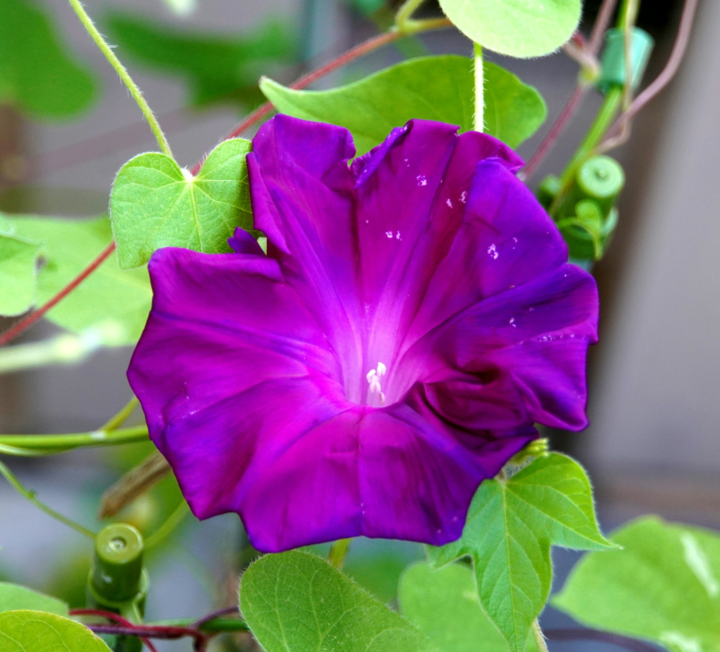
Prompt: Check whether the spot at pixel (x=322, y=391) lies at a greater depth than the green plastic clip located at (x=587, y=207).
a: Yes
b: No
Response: b

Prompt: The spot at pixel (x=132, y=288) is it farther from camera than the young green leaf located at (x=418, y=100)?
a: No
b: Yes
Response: b

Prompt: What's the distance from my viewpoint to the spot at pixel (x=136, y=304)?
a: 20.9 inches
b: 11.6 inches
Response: b

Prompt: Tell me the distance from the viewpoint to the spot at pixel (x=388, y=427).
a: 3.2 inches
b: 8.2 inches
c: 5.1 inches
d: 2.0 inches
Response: b

